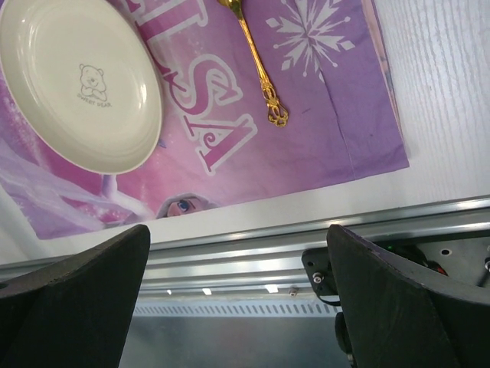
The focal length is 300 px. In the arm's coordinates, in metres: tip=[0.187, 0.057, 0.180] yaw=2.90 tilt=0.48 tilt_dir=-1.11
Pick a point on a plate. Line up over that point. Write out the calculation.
Plate: pixel (79, 70)
Spot straight below the gripper: (294, 126)
Error right in the picture ≈ -0.240 m
Error up in the picture ≈ 0.039 m
Picture right, in the arm's axes = (cos(yaw), sin(yaw)) = (cos(2.90), sin(2.90)) = (-0.971, 0.239)
Picture up, in the arm's axes = (-sin(yaw), cos(yaw)) = (-0.239, -0.971)
Move = error right × picture right + error up × picture up = -0.240 × (-0.971, 0.239) + 0.039 × (-0.239, -0.971) = (0.224, -0.095) m
Goal = tip + move = (0.187, 0.057) + (0.224, -0.095) = (0.411, -0.038) m
Length of the move = √(0.224² + (-0.095)²) = 0.243 m
Lined up before moving (within 0.02 m)? 0.243 ≥ 0.02, so no
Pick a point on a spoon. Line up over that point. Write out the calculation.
Spoon: pixel (278, 114)
Spot straight below the gripper: (294, 126)
Error right in the picture ≈ -0.017 m
Error up in the picture ≈ 0.010 m
Picture right, in the arm's axes = (cos(yaw), sin(yaw)) = (cos(2.90), sin(2.90)) = (-0.971, 0.239)
Picture up, in the arm's axes = (-sin(yaw), cos(yaw)) = (-0.239, -0.971)
Move = error right × picture right + error up × picture up = -0.017 × (-0.971, 0.239) + 0.010 × (-0.239, -0.971) = (0.014, -0.014) m
Goal = tip + move = (0.187, 0.057) + (0.014, -0.014) = (0.201, 0.043) m
Length of the move = √(0.014² + (-0.014)²) = 0.01980 m
Lined up before moving (within 0.02 m)? 0.01980 < 0.02, so yes
